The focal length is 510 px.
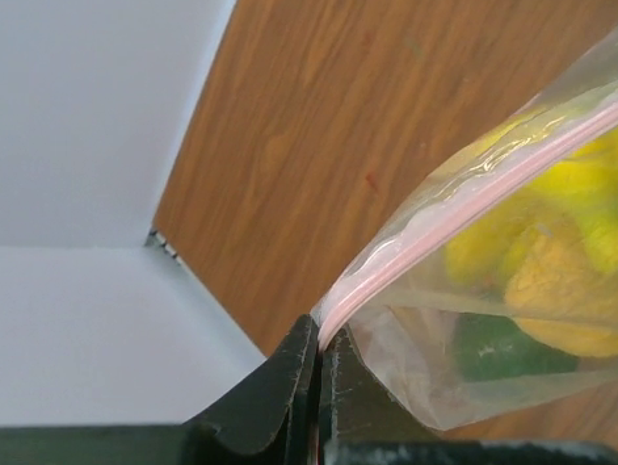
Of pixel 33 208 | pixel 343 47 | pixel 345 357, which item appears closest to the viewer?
pixel 345 357

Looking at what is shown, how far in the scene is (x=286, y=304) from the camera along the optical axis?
1.811 ft

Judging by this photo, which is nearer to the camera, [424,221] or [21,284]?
[424,221]

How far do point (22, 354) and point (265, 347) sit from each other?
0.759 ft

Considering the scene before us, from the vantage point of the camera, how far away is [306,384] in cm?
9.5

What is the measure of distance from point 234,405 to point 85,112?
1.905 feet

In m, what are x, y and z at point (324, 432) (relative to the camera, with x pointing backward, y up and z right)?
(-0.071, -0.028, 0.002)

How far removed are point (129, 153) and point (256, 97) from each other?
0.598ft

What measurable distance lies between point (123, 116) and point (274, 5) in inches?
8.58

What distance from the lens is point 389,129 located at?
1.548 feet

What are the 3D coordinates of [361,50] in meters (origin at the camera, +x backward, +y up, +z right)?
(-0.496, 0.176, 0.051)

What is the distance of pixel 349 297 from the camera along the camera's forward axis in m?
0.117

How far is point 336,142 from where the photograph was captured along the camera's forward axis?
51.3cm

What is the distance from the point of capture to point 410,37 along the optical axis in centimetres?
45.9

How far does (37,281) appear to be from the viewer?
0.589 meters

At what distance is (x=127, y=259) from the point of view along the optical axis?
28.00 inches

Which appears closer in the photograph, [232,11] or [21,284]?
[21,284]
